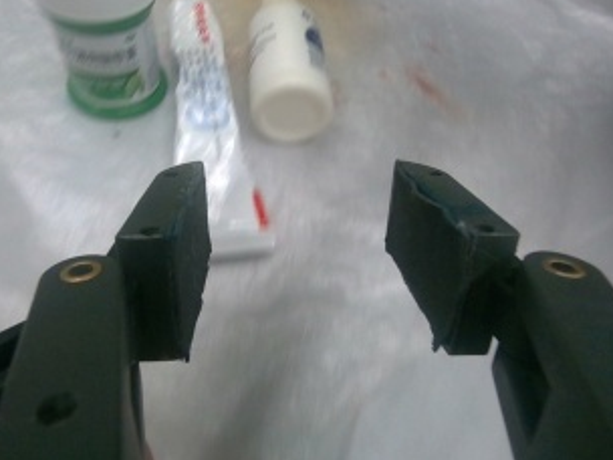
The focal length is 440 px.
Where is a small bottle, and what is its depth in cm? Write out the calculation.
Location: (289, 81)
Edge pixels: (251, 62), (323, 62)
Size in the image = 323 - 251 = 72 px
Physical size ≈ 2.7 cm
Distance from the camera = focal length · physical size / size in the image = 440 · 2.7 / 72 = 16.5 cm
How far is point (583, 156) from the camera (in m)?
0.19
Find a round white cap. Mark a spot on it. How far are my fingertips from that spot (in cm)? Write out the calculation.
Where the fingertips would meet: at (296, 207), depth ≈ 10.8 cm
Round white cap: at (81, 3), depth ≈ 13.0 cm
Forward = object depth - fingertip depth = 13.0 - 10.8 = 2.2 cm
Right of the fingertips ≈ -6.3 cm
Down from the fingertips ≈ -6.2 cm
Distance = √(forward² + right² + down²) = √(2.2² + (-6.3)² + (-6.2)²) = 9.1 cm
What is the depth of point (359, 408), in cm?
12.7
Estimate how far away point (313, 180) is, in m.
0.17
